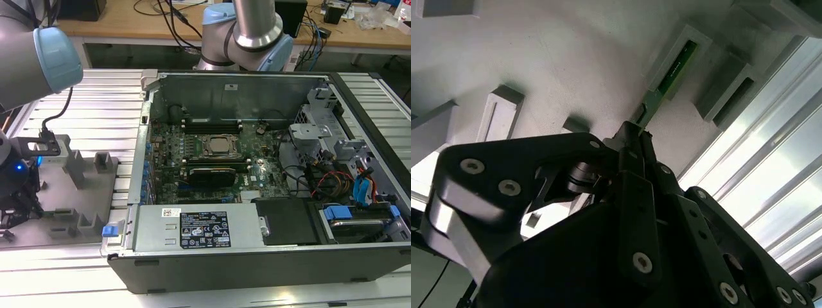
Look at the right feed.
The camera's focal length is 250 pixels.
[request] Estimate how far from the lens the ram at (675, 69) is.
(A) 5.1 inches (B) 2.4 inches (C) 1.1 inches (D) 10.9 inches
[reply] A
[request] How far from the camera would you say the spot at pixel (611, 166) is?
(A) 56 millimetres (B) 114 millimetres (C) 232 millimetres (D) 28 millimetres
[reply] B
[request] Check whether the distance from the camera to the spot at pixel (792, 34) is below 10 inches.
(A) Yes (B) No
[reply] A
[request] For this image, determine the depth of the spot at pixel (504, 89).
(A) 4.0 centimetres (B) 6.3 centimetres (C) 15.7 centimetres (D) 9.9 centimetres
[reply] C
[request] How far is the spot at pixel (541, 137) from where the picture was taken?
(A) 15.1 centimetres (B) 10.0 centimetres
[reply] B
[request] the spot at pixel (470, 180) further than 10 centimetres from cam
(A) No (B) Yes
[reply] A
